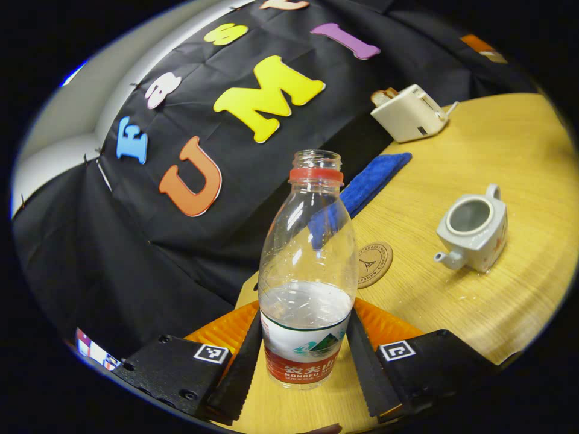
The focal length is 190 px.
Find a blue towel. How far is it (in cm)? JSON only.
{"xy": [386, 164], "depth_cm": 45.0}
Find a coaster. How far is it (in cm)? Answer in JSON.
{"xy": [376, 254], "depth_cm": 27.3}
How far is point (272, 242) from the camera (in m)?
0.098
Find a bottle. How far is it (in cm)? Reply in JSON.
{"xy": [309, 269], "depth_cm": 9.1}
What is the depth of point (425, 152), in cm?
37.6
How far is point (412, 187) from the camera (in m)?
0.329
